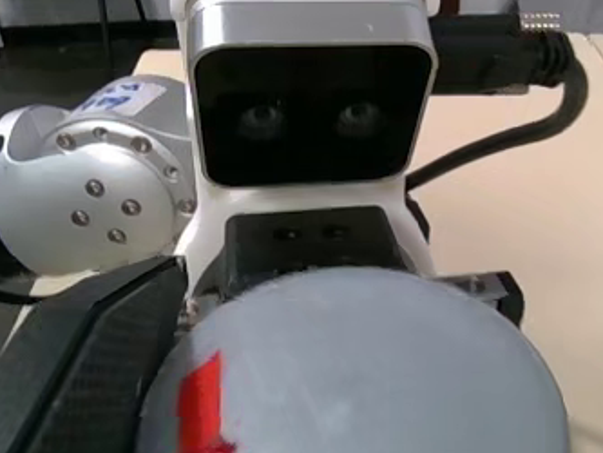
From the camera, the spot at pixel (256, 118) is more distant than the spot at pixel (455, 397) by 52 mm.
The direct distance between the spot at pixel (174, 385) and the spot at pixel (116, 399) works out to 11 mm.
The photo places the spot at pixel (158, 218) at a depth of 231 mm.
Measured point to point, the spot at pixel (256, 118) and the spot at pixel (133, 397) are 62 mm apart.
